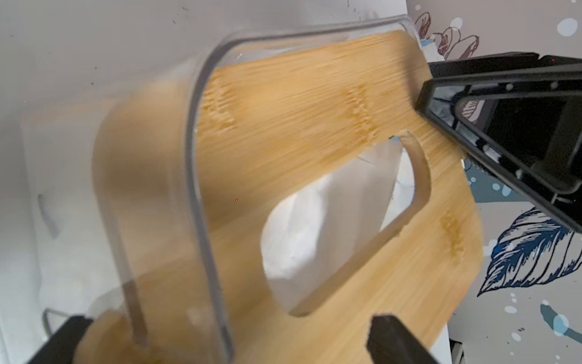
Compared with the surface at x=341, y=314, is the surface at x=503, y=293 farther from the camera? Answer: Yes
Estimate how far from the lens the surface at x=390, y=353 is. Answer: 9.7 centimetres
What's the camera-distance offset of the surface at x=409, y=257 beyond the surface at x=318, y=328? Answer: 4.2 centimetres
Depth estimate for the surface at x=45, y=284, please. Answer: 14.1 centimetres
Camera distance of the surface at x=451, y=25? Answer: 67.9 centimetres
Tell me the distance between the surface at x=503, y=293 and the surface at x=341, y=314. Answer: 67.7 centimetres
